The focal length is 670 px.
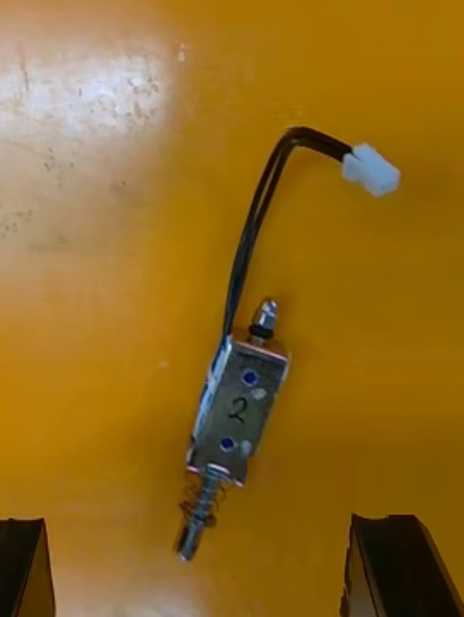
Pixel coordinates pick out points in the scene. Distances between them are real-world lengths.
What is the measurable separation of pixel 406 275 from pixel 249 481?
0.062 meters

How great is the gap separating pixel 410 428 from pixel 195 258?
0.216 ft

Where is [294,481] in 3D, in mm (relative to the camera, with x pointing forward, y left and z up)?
(169, -15, -41)

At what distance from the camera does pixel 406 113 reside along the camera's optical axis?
15.3 centimetres

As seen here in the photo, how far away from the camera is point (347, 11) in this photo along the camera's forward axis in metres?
0.148

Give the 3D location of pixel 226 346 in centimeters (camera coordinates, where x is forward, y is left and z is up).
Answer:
(15.4, 0.1, -0.8)

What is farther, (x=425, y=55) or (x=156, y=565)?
(x=156, y=565)

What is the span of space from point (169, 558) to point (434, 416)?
73mm

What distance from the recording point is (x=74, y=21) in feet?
0.480

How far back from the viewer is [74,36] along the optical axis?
5.79 inches

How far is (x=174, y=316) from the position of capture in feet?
0.526

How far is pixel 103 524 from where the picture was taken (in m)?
0.170

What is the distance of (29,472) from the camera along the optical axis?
0.547ft

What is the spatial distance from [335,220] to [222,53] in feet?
0.154

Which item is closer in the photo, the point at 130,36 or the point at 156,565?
the point at 130,36

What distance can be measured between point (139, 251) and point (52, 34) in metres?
0.054

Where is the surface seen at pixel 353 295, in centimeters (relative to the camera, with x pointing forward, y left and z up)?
(16.1, -2.9, 0.3)

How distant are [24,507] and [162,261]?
69 millimetres

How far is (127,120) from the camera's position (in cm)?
15.1

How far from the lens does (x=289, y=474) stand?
0.169m
